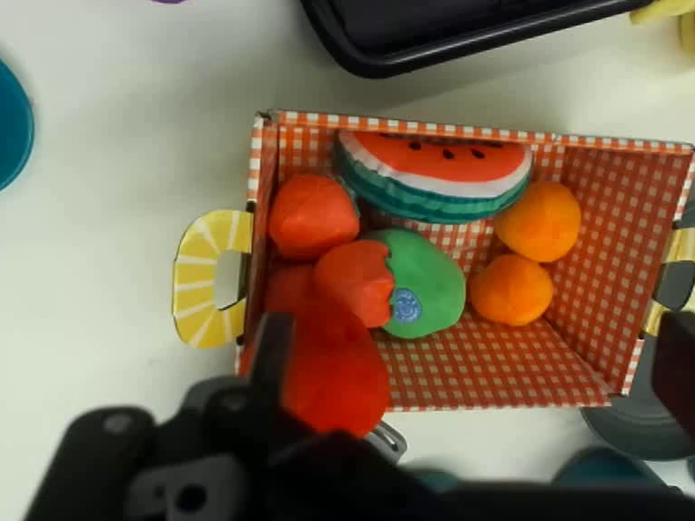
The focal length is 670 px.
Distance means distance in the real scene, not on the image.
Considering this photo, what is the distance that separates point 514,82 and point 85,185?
0.29 m

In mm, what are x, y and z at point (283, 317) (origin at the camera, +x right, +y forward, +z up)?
(-15, 151, -13)

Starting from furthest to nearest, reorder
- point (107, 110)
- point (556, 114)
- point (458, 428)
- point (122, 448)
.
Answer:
point (458, 428) > point (556, 114) > point (107, 110) > point (122, 448)

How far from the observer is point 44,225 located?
42.5 cm

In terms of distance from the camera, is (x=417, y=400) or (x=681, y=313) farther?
(x=417, y=400)

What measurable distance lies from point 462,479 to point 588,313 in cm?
22.1

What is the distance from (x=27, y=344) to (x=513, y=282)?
339mm

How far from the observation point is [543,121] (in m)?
0.48

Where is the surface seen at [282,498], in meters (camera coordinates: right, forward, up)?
(-0.009, 0.095, -0.034)

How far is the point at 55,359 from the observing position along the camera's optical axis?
0.47 metres

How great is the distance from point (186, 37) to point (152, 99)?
0.141 feet

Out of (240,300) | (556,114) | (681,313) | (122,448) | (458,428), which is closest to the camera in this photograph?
(122,448)

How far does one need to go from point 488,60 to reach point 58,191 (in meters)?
0.29

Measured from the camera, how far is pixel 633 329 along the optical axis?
0.43m

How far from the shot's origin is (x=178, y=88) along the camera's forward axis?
0.41 meters

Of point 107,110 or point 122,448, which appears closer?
point 122,448

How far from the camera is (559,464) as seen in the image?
2.061ft

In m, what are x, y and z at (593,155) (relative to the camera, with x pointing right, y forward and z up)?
(0.166, 0.450, 0.071)

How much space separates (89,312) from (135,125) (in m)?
0.14

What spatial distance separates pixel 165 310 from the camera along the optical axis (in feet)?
1.54

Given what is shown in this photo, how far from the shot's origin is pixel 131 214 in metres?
0.44

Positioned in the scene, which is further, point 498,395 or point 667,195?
point 498,395

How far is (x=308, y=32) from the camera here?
1.357 ft
